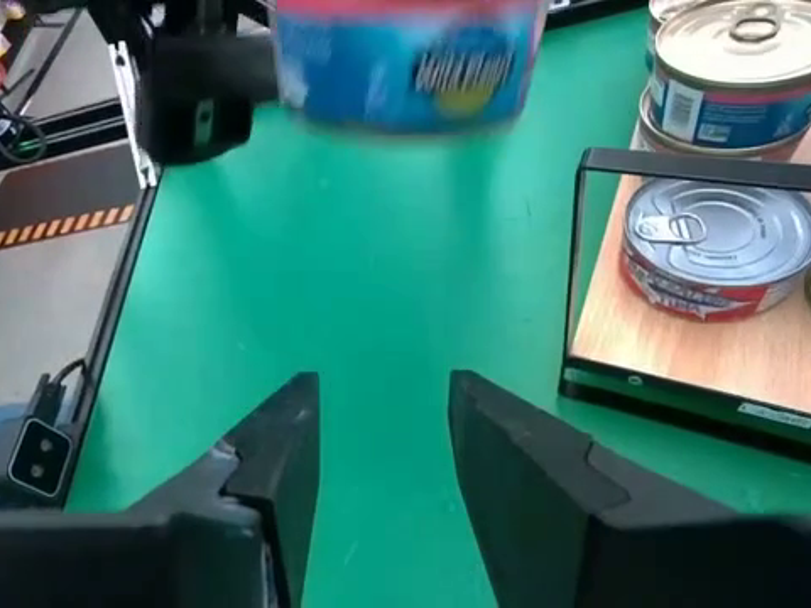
**From the tips of the fingers, how far is it to the tin at (x=754, y=53), in centimeters? Digits only.**
30.2

